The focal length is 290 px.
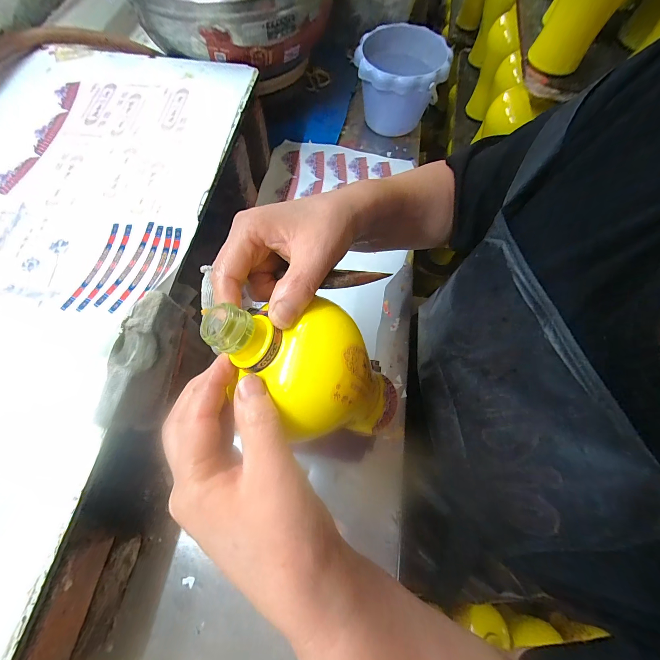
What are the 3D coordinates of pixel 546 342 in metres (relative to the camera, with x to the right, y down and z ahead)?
(0.156, 0.009, 0.207)

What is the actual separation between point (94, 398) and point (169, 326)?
90 millimetres

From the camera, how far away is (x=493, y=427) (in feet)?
0.81

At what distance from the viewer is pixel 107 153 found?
1.202 feet

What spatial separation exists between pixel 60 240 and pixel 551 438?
19.76 inches

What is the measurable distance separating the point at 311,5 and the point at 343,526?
699mm

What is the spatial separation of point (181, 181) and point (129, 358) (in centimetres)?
21.7

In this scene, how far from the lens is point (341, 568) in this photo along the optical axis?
15.7 centimetres

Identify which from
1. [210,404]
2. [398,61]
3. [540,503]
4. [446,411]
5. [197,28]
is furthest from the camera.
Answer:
[398,61]

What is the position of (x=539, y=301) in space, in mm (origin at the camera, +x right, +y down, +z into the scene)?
(152, -21, 209)

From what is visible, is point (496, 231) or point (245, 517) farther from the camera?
point (496, 231)

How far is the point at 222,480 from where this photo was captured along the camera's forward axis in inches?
5.83

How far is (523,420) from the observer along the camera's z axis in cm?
22.7

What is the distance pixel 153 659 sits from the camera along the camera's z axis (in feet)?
0.96

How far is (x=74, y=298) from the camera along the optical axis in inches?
11.62

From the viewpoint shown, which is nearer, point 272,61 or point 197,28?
point 197,28

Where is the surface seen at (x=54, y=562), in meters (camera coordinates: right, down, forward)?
(-0.213, 0.180, 0.223)

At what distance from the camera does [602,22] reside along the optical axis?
0.35m

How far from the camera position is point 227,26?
1.272 feet

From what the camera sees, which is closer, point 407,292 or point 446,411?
point 446,411

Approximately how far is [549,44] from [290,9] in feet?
1.16

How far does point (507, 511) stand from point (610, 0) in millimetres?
561

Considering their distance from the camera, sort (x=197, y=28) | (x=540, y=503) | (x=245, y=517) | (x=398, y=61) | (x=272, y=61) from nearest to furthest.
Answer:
1. (x=245, y=517)
2. (x=540, y=503)
3. (x=197, y=28)
4. (x=272, y=61)
5. (x=398, y=61)
